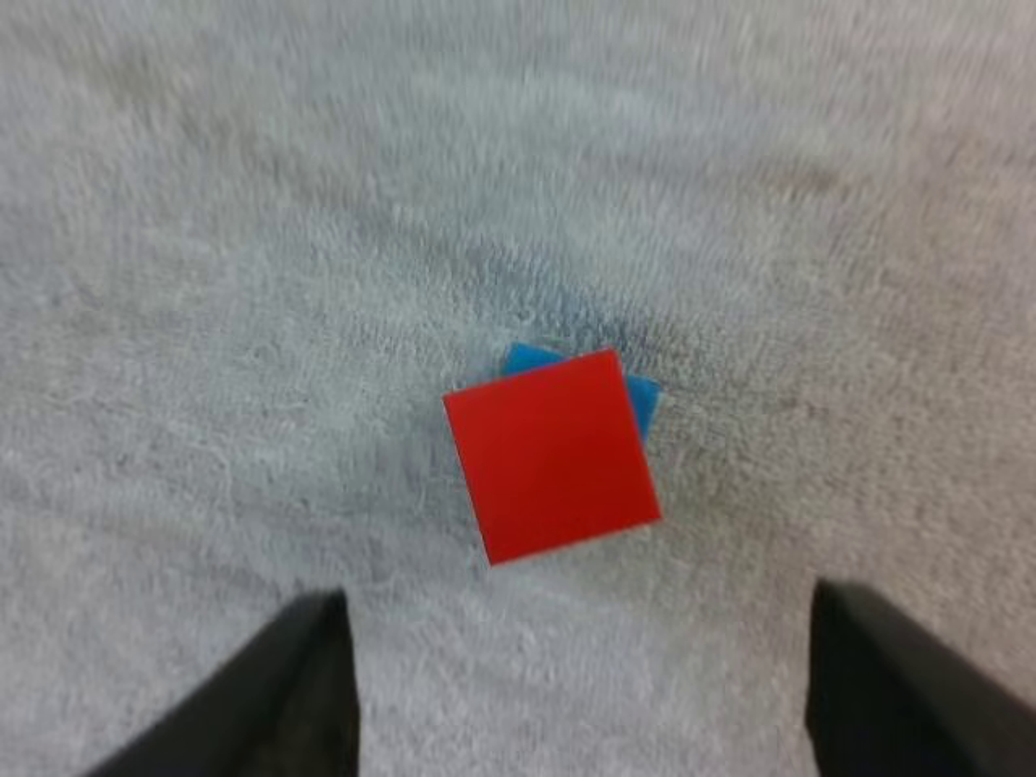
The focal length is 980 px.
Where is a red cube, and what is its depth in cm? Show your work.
Location: (547, 444)
Opposite edges: (467, 480), (637, 433)
Apparent size = sqrt((637 - 467)**2 + (480 - 433)**2) = 176 px
True size ~ 3.9 cm
Depth = focal length * true size / apparent size = 980 * 3.9 / 176 = 21.7 cm
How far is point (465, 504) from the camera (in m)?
0.291
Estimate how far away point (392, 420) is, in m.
0.291
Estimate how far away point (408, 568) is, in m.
0.291
